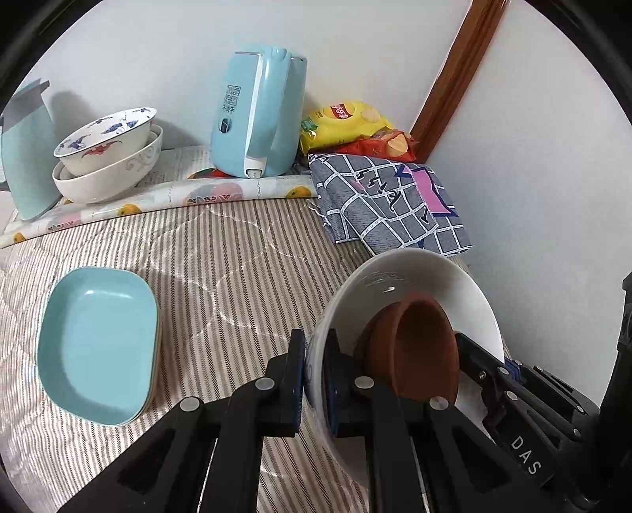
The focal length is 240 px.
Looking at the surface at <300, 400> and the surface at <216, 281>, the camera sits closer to the surface at <300, 400>.
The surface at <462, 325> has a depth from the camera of 131 millimeters.
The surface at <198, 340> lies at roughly 207 millimeters from the camera.
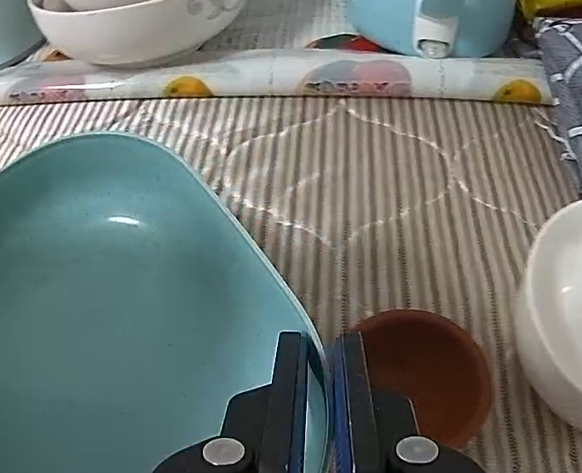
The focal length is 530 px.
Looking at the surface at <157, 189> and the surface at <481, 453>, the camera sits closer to the surface at <157, 189>.
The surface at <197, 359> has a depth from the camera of 143 millimeters.
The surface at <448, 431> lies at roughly 205 millimeters from the camera.
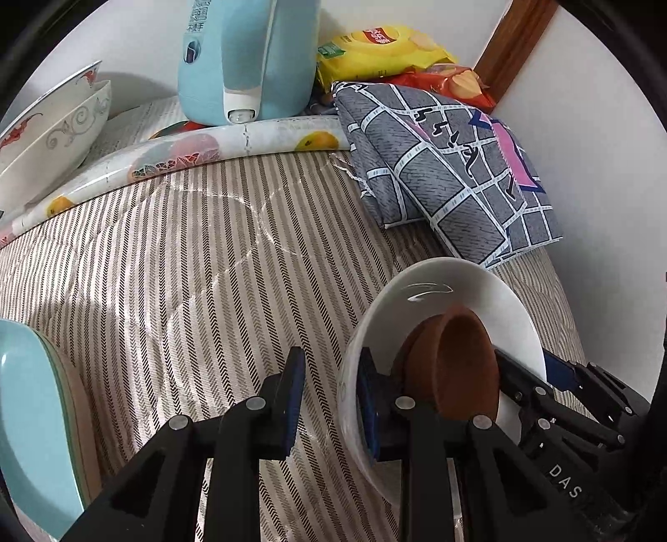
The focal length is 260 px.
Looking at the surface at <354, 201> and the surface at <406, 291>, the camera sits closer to the surface at <406, 291>.
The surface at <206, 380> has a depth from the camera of 121 millimeters.
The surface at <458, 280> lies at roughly 121 millimeters from the camera.
